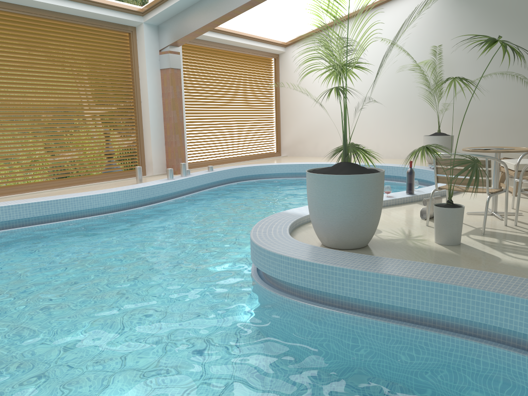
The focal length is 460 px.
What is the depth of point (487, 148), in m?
4.853
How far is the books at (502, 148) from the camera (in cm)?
479.6
